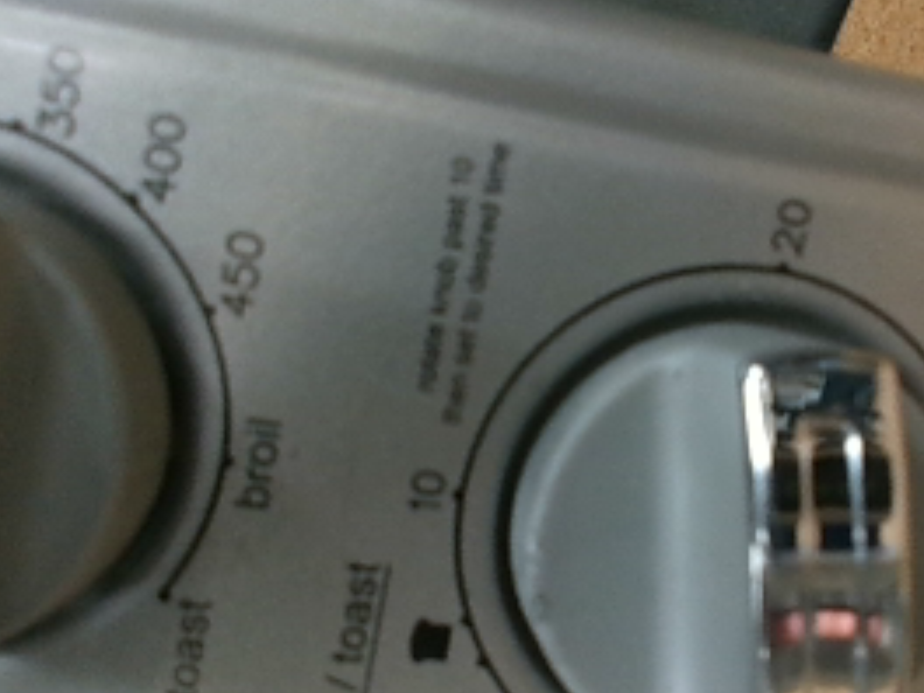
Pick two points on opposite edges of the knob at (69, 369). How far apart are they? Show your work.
Real size ≈ 2.8 cm
Endpoints: (69, 603), (70, 218)
Size in the image = sqrt((70 - 69)^2 + (603 - 218)^2) = 385 px
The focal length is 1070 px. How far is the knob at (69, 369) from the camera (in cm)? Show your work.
Depth = focal length * real size / size in the image = 1070 * 2.8 / 385 = 7.8 cm
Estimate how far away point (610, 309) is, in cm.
8.3
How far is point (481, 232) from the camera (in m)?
0.080
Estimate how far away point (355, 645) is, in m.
0.084
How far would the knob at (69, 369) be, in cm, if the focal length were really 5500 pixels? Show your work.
Depth = focal length * real size / size in the image = 5500 * 2.8 / 385 = 40.0 cm
